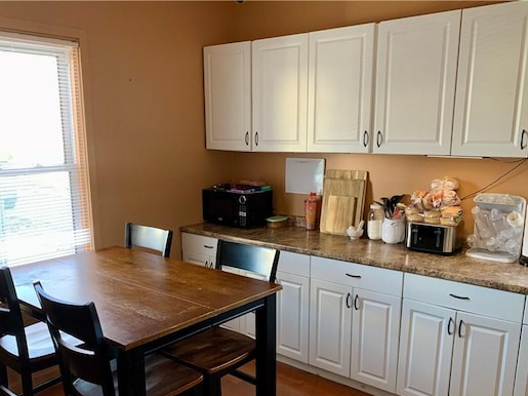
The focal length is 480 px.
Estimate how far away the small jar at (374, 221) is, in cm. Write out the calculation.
Opposite edges: (377, 203), (372, 240)
True size ≈ 24.5 cm
Size in pixels = √((377 − 372)² + (240 − 203)²) = 37 px
Depth = focal length × true size ÷ size in pixels = 480 × 24.5 ÷ 37 = 317.8 cm
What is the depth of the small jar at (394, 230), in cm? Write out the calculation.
Opposite edges: (393, 218), (393, 244)
True size ≈ 16.0 cm
Size in pixels = 244 − 218 = 26 px
Depth = focal length × true size ÷ size in pixels = 480 × 16.0 ÷ 26 = 295.4 cm
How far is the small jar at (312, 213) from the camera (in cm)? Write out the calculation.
Opposite edges: (313, 192), (310, 230)
True size ≈ 27.6 cm
Size in pixels = √((313 − 310)² + (230 − 192)²) = 38 px
Depth = focal length × true size ÷ size in pixels = 480 × 27.6 ÷ 38 = 348.6 cm
